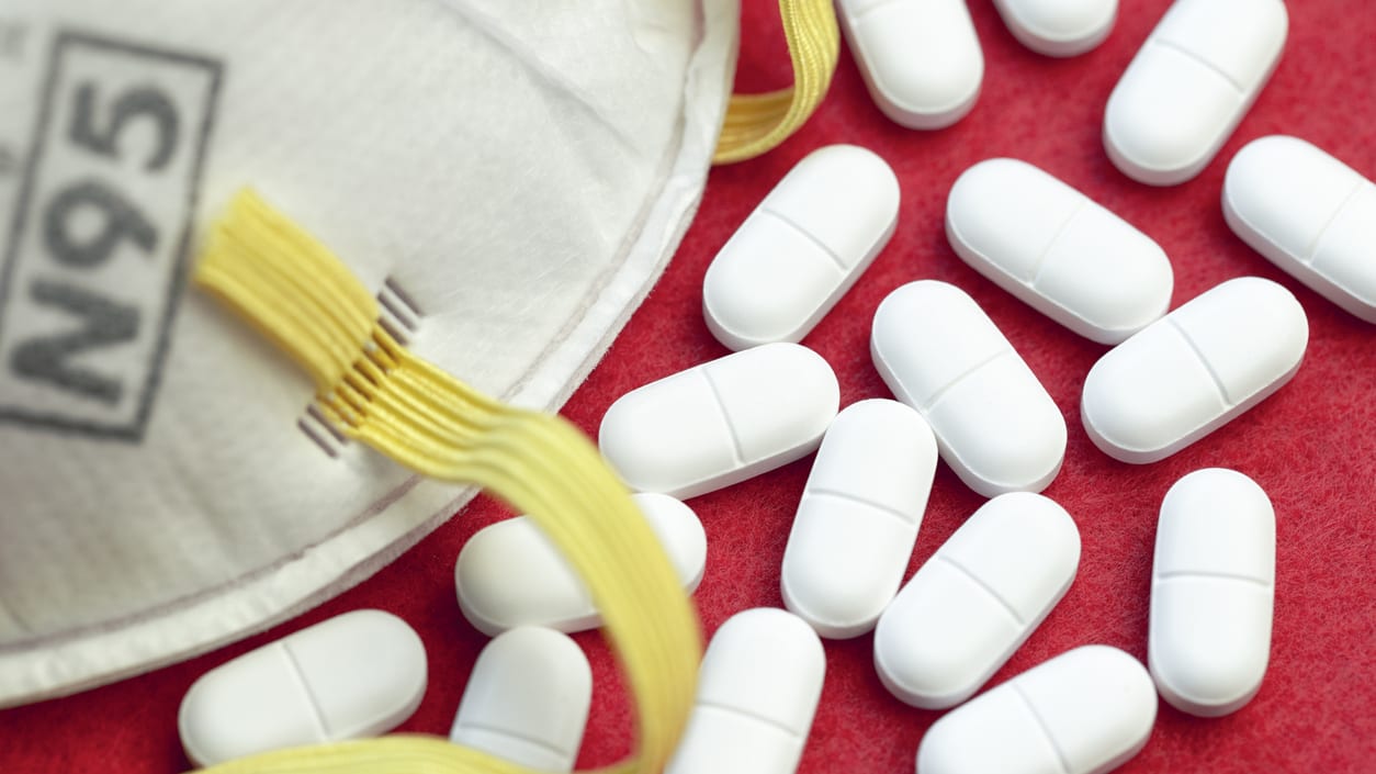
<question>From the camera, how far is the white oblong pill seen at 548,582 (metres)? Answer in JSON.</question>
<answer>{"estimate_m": 0.145}</answer>
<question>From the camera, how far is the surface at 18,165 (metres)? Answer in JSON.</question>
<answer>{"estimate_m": 0.122}</answer>
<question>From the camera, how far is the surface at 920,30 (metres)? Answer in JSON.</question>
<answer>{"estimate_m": 0.159}</answer>
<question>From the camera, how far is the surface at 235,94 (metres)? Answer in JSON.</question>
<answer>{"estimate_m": 0.126}</answer>
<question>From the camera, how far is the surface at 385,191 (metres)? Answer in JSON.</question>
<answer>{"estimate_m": 0.132}</answer>
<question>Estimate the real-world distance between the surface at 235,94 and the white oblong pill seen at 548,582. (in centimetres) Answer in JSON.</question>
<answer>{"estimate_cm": 4.0}</answer>
